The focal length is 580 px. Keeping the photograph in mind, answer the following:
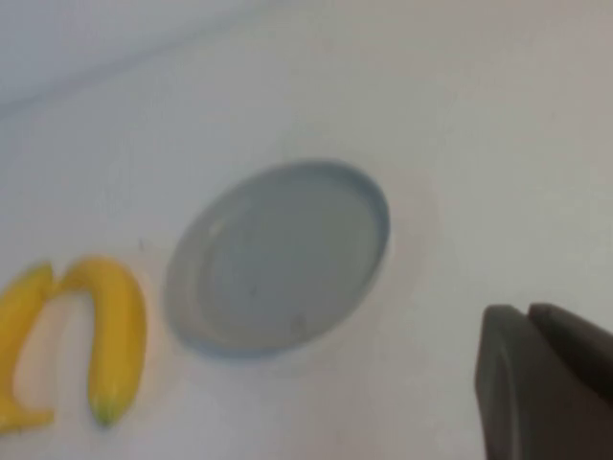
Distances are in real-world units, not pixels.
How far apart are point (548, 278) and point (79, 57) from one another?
684 mm

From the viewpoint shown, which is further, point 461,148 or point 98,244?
point 98,244

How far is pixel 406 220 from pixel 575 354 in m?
0.353

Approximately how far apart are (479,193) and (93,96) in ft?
2.133

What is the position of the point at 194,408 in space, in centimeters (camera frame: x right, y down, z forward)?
(-7.7, 11.7, 40.9)

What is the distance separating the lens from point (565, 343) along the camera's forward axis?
0.098 m

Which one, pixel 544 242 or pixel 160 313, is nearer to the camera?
pixel 544 242

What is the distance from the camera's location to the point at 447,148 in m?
0.482

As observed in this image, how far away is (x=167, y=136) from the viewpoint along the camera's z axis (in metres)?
0.702

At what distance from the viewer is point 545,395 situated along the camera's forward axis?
81 millimetres

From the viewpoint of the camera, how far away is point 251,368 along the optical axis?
41.3 centimetres

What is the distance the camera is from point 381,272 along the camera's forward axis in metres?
0.418

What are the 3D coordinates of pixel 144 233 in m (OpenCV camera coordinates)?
(-0.161, -0.009, 0.583)

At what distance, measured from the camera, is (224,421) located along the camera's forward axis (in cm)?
39.3

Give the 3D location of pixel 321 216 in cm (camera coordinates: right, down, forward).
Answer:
(1.4, -2.2, 48.3)

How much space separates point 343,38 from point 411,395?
467 mm

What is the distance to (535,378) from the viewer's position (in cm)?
8.6

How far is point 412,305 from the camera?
0.390 m

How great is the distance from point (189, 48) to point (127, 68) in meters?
0.094

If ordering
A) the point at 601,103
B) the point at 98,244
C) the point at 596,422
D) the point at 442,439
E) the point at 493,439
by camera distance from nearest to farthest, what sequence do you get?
the point at 596,422
the point at 493,439
the point at 442,439
the point at 601,103
the point at 98,244

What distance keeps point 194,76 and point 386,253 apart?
1.560 feet

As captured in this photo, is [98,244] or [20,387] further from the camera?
[98,244]

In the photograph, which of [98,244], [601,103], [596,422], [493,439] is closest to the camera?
[596,422]
